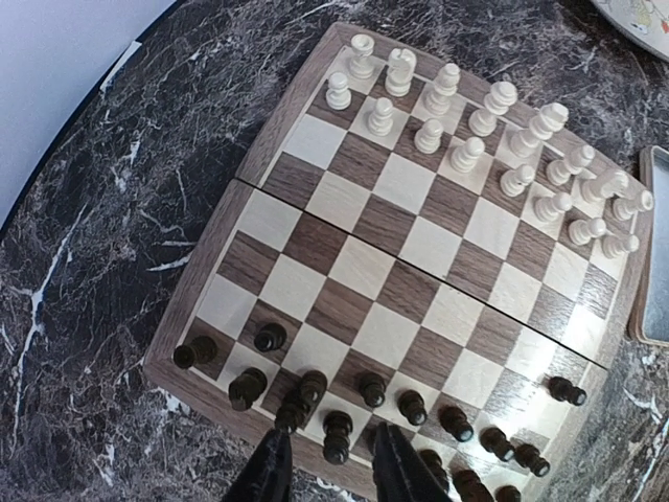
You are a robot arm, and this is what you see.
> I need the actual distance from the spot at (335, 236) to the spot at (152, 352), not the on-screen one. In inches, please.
~5.5 inches
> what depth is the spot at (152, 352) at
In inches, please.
~8.3 inches
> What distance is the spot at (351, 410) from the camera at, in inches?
~7.8 inches
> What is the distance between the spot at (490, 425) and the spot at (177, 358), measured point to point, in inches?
~7.5 inches
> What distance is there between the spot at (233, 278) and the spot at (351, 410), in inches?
~4.2 inches
